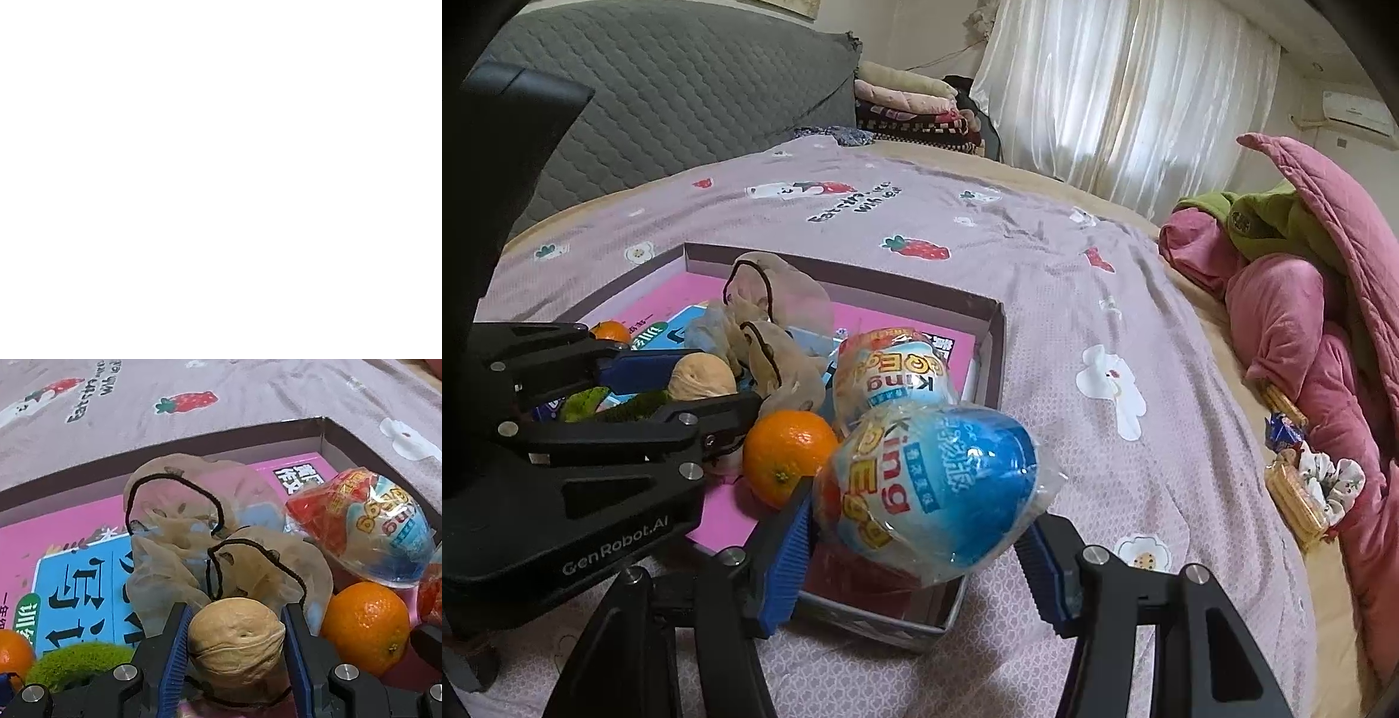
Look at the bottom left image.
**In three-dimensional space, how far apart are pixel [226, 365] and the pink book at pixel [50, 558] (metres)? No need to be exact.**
Approx. 0.39 metres.

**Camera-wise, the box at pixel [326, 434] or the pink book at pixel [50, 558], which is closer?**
The pink book.

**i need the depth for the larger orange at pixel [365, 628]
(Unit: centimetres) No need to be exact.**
Approx. 10 centimetres.

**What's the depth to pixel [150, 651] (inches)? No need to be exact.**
Approx. 4 inches.

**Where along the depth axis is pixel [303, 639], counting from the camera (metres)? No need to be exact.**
Approx. 0.09 metres.

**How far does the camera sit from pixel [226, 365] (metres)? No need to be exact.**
Approx. 0.44 metres.

